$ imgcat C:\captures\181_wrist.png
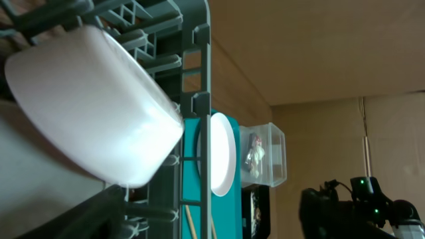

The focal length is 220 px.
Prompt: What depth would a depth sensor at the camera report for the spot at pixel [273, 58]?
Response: About 0.662 m.

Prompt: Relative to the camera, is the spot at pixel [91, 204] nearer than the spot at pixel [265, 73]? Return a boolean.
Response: True

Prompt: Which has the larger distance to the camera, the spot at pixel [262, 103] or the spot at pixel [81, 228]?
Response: The spot at pixel [262, 103].

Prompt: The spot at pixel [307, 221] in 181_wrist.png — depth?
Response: About 0.089 m.

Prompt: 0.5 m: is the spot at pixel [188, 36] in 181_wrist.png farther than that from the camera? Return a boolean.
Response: False

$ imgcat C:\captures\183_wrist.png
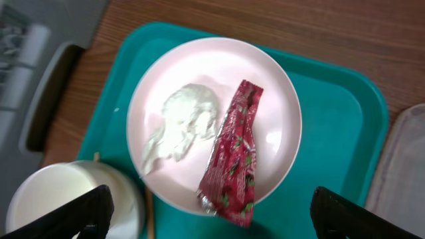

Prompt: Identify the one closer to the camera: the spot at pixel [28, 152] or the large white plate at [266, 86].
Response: The large white plate at [266, 86].

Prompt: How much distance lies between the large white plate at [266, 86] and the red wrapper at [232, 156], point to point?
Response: About 0.080 m.

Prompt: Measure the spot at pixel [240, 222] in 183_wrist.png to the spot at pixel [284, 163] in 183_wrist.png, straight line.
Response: About 0.068 m.

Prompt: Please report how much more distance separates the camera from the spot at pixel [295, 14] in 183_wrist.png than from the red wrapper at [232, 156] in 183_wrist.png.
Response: About 0.033 m.

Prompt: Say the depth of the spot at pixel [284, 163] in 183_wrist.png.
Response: About 0.208 m.

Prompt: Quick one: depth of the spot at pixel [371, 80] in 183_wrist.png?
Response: About 0.205 m.

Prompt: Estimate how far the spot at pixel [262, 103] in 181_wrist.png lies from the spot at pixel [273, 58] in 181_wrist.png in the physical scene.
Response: About 0.369 m.

